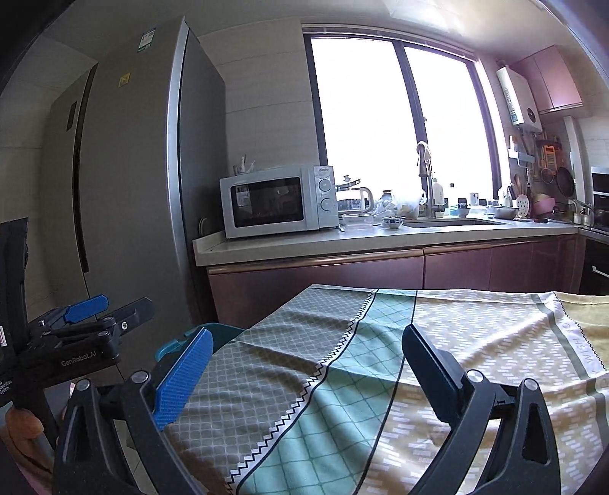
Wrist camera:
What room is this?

A kitchen

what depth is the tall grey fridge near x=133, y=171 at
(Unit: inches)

21.6 inches

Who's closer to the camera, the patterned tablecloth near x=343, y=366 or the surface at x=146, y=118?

The patterned tablecloth near x=343, y=366

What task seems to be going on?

No clear task is under way; the gripper is over a cloth-covered surface with nothing held in it.

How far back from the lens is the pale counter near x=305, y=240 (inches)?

28.4 inches

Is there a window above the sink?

Yes, there is a window above the sink.

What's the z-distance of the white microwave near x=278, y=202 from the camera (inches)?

33.6 inches

